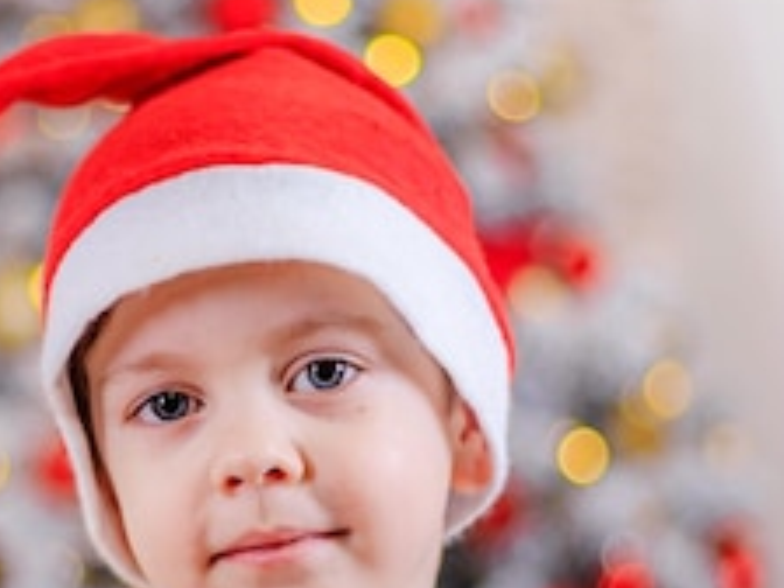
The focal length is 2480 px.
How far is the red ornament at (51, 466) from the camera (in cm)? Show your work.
Endpoints: (55, 437), (73, 502)
True size ≈ 6.8 cm
Size in pixels = sqrt((73 - 55)^2 + (502 - 437)^2) = 67 px
Depth = focal length * true size / size in pixels = 2480 * 6.8 / 67 = 251.7 cm
